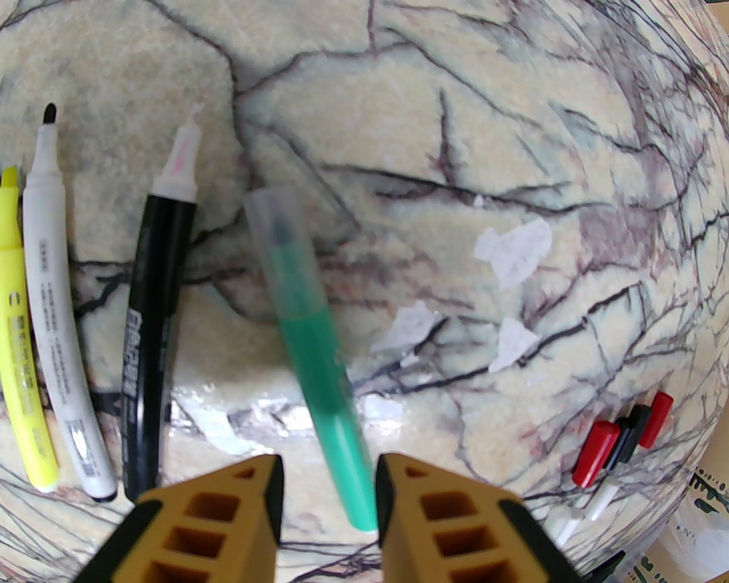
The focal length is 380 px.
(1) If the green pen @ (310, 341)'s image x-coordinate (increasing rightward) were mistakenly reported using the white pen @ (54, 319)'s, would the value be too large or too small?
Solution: too small
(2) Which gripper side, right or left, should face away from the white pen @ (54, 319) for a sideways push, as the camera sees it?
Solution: right
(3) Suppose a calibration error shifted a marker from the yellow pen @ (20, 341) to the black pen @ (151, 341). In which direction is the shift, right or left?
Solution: right
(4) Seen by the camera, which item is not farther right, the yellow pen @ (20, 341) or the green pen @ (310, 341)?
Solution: the yellow pen
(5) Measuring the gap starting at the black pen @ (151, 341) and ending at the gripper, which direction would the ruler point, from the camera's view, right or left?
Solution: right
